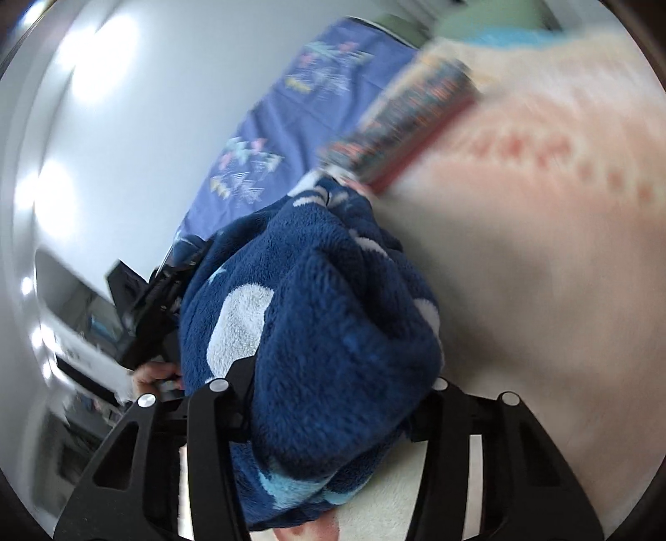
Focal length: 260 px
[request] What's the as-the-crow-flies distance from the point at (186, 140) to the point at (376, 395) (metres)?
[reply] Approx. 1.391m.
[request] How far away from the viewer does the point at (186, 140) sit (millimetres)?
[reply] Approx. 1019mm.
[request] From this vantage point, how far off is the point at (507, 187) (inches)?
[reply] Approx. 4.2in.
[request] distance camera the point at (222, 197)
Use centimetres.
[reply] Approx. 105.1cm.
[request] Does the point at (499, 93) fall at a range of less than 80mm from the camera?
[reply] No.
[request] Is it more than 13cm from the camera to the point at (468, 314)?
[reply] No.
